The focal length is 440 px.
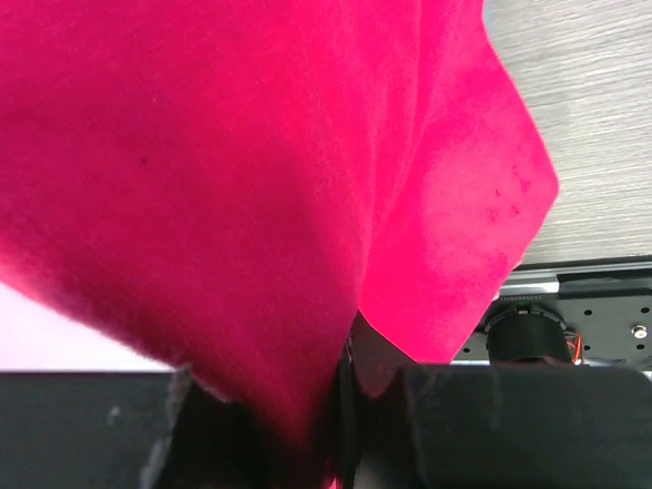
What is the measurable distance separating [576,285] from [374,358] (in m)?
0.334

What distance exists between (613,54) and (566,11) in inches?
1.61

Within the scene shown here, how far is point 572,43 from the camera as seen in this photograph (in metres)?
0.269

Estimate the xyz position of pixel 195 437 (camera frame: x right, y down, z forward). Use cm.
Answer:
(-1.2, 1.8, 4.0)

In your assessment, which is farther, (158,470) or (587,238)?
(587,238)

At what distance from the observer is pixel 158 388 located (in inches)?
1.32

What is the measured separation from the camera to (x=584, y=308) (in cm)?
36.6

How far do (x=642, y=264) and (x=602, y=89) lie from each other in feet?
0.475

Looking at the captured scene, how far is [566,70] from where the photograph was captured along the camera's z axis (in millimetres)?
277

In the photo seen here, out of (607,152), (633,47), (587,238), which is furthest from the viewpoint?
(587,238)

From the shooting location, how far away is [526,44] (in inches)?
10.83

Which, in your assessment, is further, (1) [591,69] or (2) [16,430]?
(1) [591,69]

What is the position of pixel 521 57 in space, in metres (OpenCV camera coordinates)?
(0.127, -0.121, 0.279)

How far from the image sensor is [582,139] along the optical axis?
29.7 cm

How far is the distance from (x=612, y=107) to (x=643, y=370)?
0.795ft

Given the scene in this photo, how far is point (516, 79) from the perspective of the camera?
0.286m

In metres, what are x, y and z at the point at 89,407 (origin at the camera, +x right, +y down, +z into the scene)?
(-0.018, 0.012, 0.032)

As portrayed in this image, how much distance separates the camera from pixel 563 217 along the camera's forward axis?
1.080 ft

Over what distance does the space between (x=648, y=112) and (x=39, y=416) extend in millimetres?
352

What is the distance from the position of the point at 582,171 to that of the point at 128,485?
0.348 m

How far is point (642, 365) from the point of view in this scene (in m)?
0.378

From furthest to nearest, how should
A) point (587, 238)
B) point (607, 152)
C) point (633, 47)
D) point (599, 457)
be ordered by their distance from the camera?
point (587, 238) > point (607, 152) > point (633, 47) > point (599, 457)

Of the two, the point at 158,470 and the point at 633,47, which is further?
the point at 633,47
